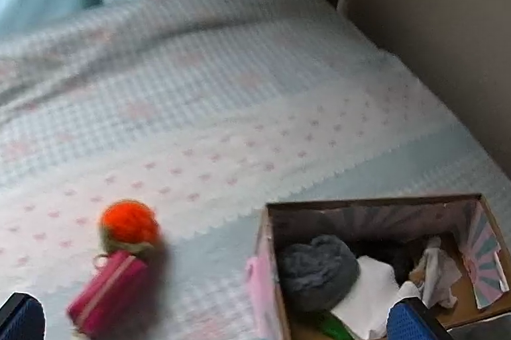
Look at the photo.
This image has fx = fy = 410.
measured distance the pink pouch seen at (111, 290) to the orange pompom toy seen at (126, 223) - 8 cm
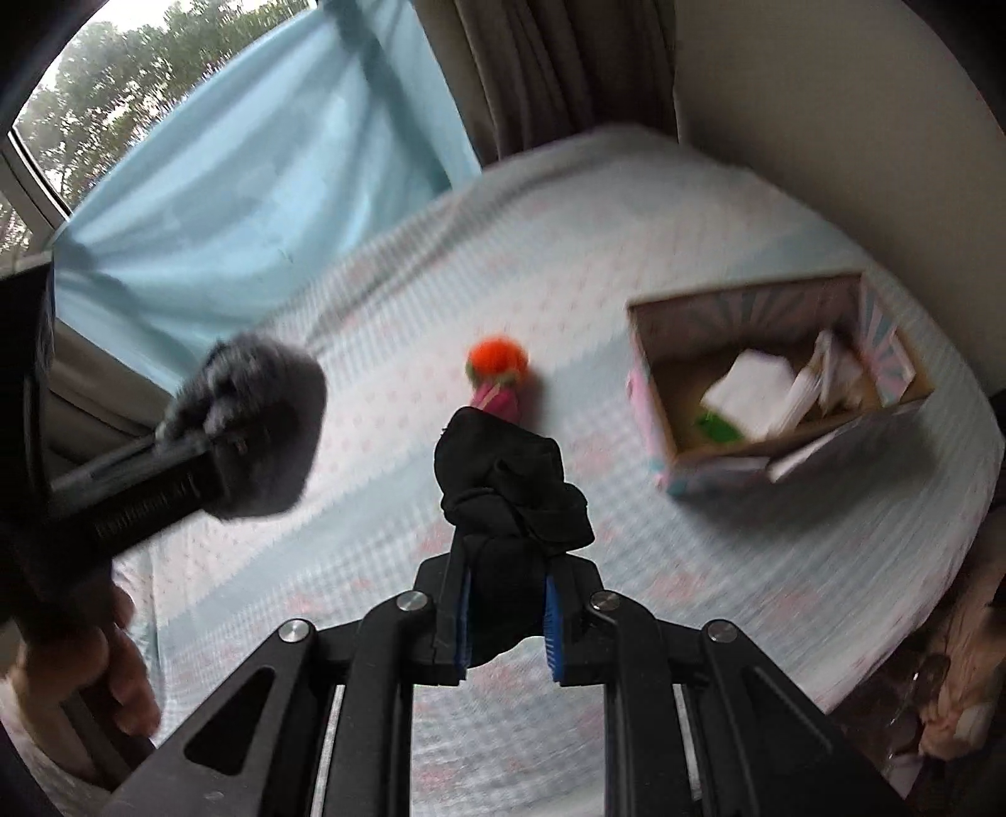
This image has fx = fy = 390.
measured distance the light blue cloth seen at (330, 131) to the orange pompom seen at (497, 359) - 76 cm
